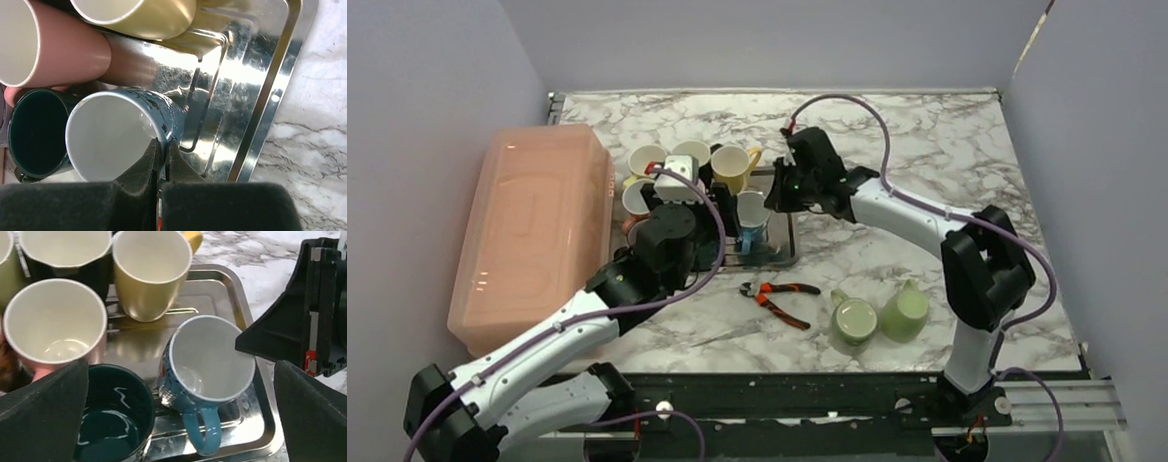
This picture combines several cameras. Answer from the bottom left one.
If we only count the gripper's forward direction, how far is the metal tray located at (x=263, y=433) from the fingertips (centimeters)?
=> 7.2
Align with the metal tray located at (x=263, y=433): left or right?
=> right
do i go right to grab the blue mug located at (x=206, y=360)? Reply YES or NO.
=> YES
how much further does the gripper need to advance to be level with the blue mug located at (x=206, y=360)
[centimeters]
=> 11.9
